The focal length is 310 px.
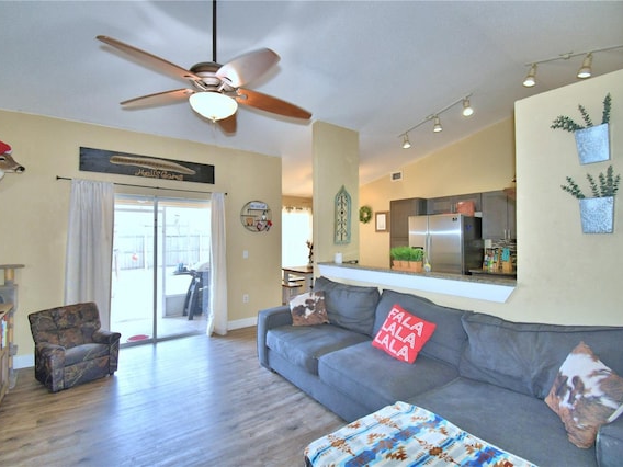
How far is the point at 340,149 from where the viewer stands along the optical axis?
4279 millimetres

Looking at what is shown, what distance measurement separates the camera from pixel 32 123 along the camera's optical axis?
3.56m

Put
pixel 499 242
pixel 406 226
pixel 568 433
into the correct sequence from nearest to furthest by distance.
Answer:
1. pixel 568 433
2. pixel 499 242
3. pixel 406 226

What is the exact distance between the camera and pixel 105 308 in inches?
153

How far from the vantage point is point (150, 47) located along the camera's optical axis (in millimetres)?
2607

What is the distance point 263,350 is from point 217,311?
1541 millimetres

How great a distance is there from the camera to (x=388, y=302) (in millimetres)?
2874

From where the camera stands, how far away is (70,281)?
3.67 m

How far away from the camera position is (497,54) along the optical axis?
121 inches

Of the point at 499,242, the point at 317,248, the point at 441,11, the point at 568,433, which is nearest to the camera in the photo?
the point at 568,433

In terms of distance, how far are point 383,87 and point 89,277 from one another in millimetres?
4090

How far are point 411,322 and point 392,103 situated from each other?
2726 millimetres

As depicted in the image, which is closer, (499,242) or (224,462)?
(224,462)

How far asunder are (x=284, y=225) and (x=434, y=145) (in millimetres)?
3721

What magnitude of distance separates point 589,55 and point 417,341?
3.17 meters

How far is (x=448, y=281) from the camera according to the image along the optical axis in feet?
8.67

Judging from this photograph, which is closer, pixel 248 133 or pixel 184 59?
pixel 184 59

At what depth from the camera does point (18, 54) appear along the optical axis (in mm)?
2625

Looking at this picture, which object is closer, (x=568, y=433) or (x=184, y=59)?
(x=568, y=433)

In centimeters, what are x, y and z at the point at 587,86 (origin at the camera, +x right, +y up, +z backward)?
(175, 94, -192)

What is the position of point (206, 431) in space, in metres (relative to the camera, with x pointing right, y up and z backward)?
(-0.77, -1.47, -2.33)

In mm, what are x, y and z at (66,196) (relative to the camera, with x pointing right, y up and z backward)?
(-2866, 430, -3723)

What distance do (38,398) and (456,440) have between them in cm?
344
